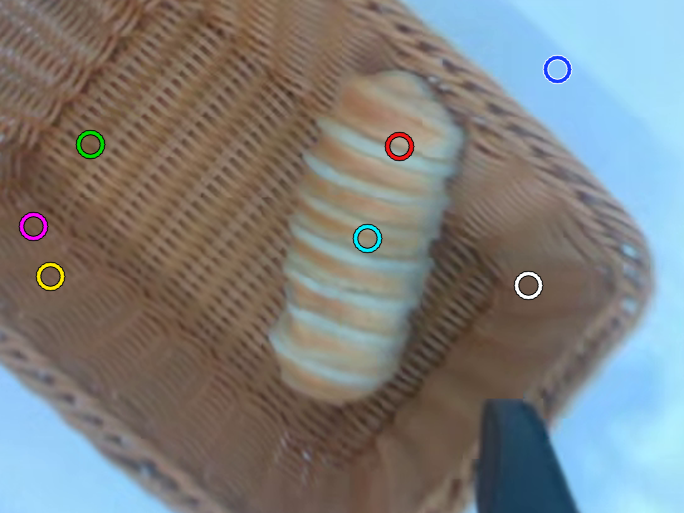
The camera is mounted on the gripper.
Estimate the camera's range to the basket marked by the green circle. About 38cm.
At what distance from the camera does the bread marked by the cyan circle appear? About 31cm.
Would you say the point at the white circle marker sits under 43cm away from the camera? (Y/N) Y.
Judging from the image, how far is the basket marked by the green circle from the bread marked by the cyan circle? About 16cm.
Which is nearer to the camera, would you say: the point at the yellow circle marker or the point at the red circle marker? The point at the red circle marker.
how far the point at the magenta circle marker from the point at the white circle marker About 23cm.
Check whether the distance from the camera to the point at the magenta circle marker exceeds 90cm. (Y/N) N.
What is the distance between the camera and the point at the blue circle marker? About 38cm.
